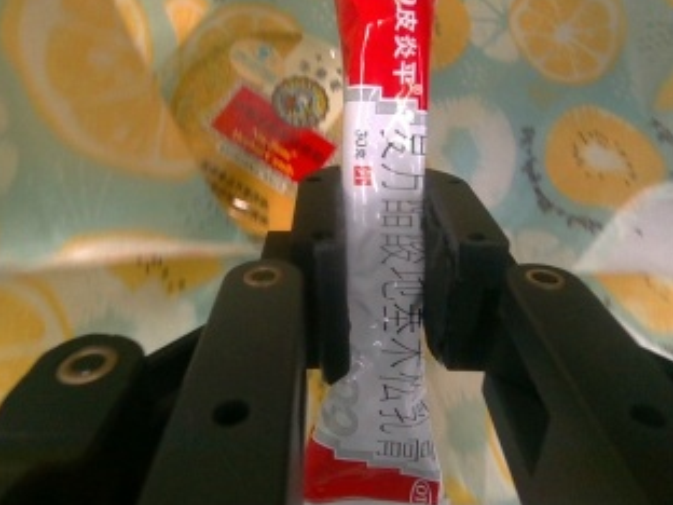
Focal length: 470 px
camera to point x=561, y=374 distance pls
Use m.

0.058 meters.

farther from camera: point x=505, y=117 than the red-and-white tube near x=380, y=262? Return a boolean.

True

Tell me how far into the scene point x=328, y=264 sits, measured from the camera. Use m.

0.080 meters.

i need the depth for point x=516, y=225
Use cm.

17.3 centimeters.

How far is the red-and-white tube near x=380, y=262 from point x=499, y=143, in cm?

11.6 centimeters.

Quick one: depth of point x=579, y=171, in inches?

7.1 inches.

